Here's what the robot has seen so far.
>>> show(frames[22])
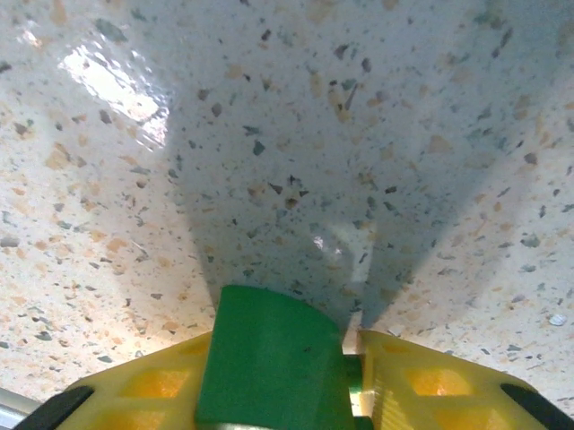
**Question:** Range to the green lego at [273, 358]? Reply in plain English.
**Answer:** The camera sees the green lego at [273, 358] at a depth of 7.0 centimetres.

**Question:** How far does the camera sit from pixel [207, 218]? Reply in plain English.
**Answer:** Seen from the camera, pixel [207, 218] lies at a depth of 7.3 centimetres.

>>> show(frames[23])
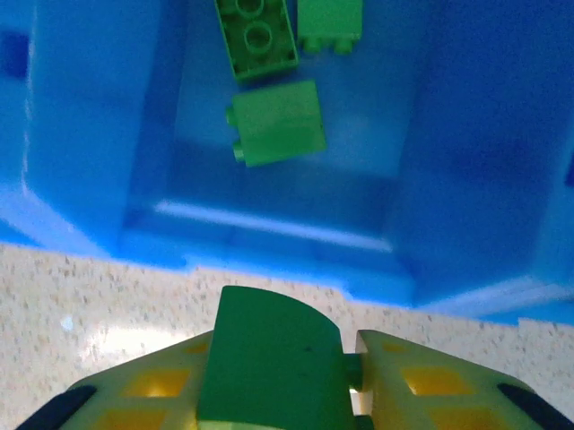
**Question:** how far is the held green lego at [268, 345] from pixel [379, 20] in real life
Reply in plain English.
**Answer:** A string stretched from pixel [379, 20] to the held green lego at [268, 345] would measure 18.1 centimetres.

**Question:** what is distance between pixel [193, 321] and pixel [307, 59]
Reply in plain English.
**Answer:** The straight-line distance between pixel [193, 321] and pixel [307, 59] is 16.3 centimetres.

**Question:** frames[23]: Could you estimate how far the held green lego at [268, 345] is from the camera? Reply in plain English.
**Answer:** Relative to the camera, the held green lego at [268, 345] sits at a depth of 7.2 centimetres.

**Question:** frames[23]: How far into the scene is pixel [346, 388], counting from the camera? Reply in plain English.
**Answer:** In camera coordinates, pixel [346, 388] has a depth of 7.5 centimetres.

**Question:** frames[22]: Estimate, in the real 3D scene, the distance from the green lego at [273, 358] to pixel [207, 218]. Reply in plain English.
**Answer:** The Euclidean distance from the green lego at [273, 358] to pixel [207, 218] measures 3.1 centimetres.

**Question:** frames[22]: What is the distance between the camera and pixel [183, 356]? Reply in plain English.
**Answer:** The depth of pixel [183, 356] is 7.5 centimetres.

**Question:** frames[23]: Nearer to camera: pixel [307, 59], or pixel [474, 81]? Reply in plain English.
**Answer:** Checking pixel [307, 59] against pixel [474, 81], the one with less depth is pixel [474, 81].

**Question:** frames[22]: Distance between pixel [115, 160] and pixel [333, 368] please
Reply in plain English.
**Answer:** The Euclidean distance from pixel [115, 160] to pixel [333, 368] measures 6.2 centimetres.

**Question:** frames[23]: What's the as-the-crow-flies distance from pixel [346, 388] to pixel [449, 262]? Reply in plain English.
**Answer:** Taking depth into account, pixel [346, 388] and pixel [449, 262] are 8.2 centimetres apart.

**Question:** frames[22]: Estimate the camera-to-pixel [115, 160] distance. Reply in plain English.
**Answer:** The depth of pixel [115, 160] is 6.6 centimetres.

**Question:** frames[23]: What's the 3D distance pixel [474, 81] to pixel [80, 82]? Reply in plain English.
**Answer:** The vector from pixel [474, 81] to pixel [80, 82] has a length of 14.4 centimetres.

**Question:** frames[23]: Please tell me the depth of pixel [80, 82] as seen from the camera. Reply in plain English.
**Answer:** Along the camera's viewing axis, pixel [80, 82] is 9.9 centimetres out.

